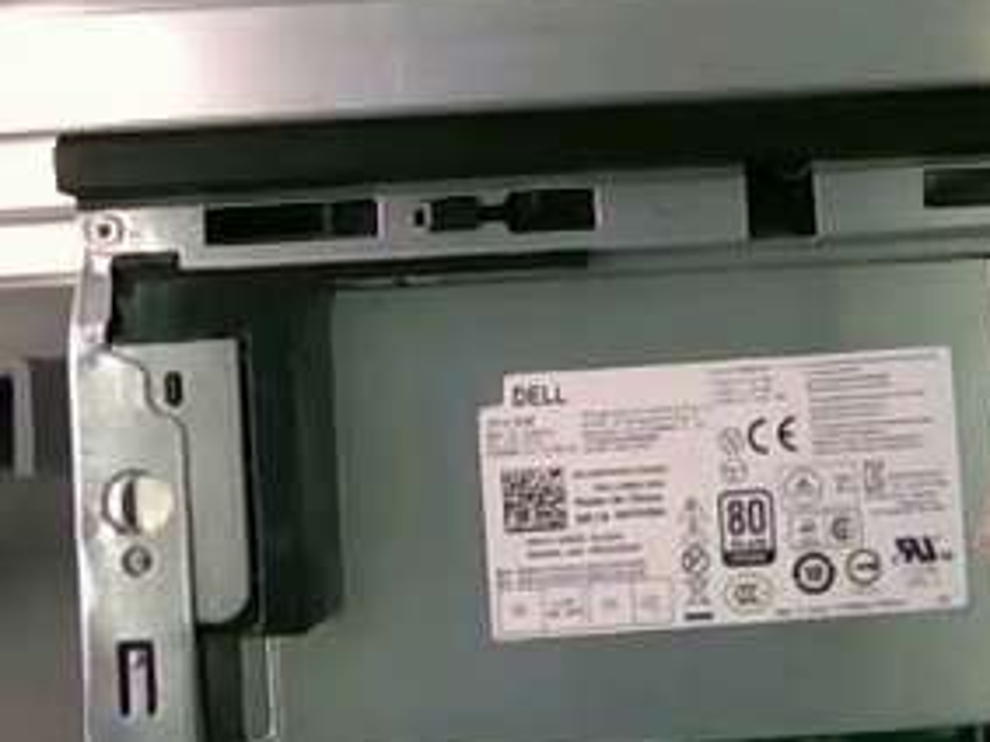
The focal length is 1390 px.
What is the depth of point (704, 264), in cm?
22.4
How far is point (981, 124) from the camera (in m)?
0.21
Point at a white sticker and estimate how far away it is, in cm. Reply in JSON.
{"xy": [704, 491], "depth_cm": 22.4}
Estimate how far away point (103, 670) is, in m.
0.21
